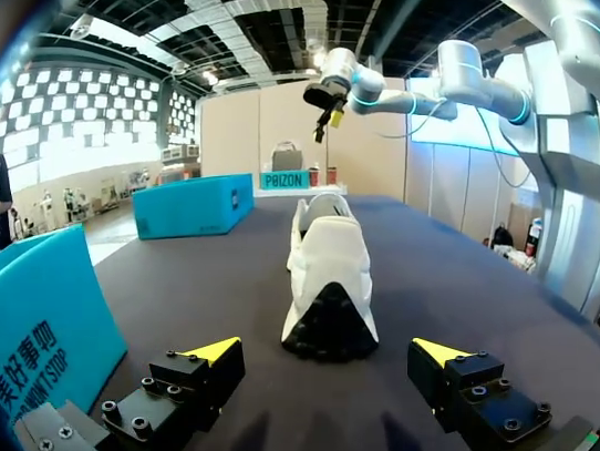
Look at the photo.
Would a ruler show the shoe near (328, 326) as wider than 98 millimeters? Return a boolean. Answer: False
Along the viewing direction, how far away is the teal shoebox near (195, 206)? Report lengths in mm. Answer: 510
please estimate depth for the shoe near (328, 326)
Report lengths in mm. Answer: 180
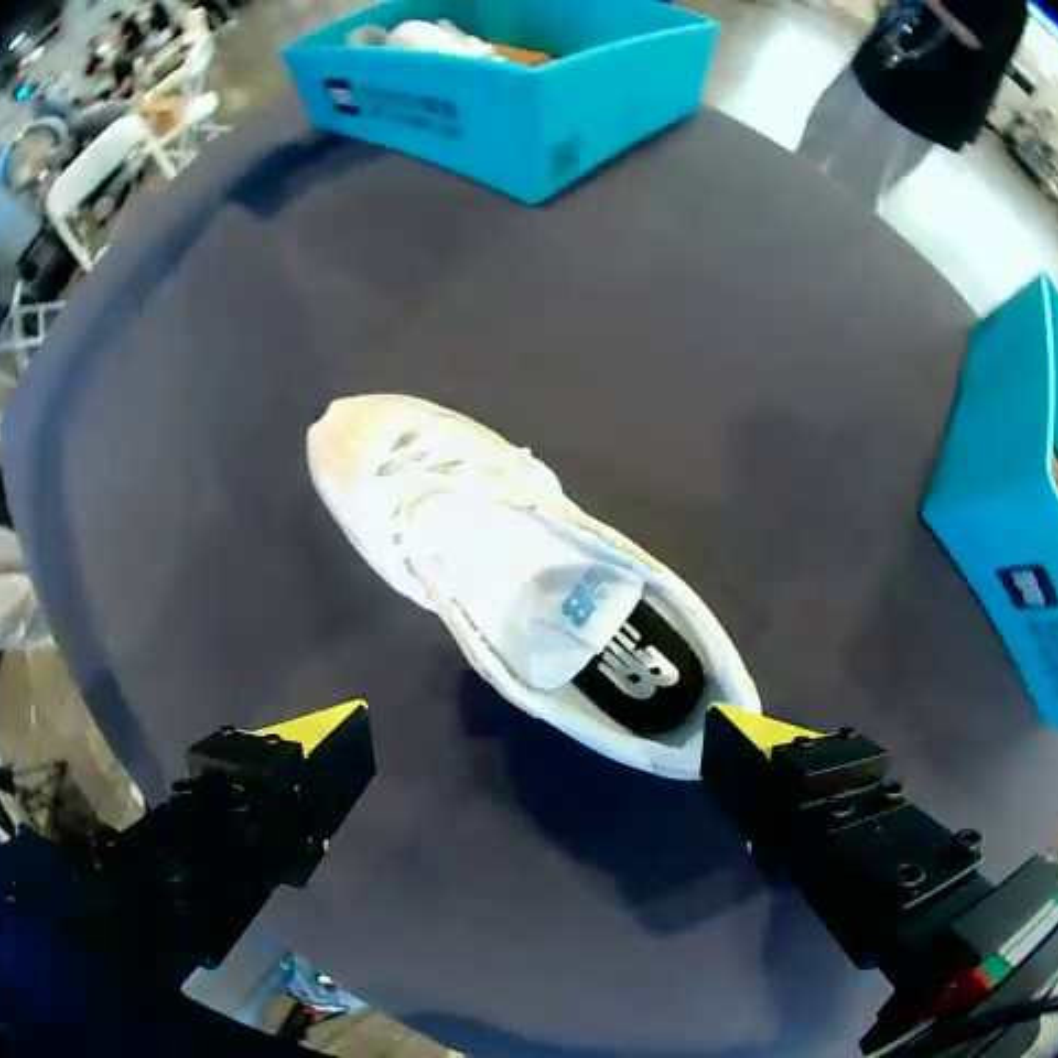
Would a ruler show the tongue near (545, 605) as wider than 42 millimeters? Return a boolean. Answer: True
Along the viewing direction, how far away is the tongue near (545, 605)? Report lengths in mm. Answer: 189
please estimate depth for the black insole near (644, 682)
Report lengths in mm. Answer: 237
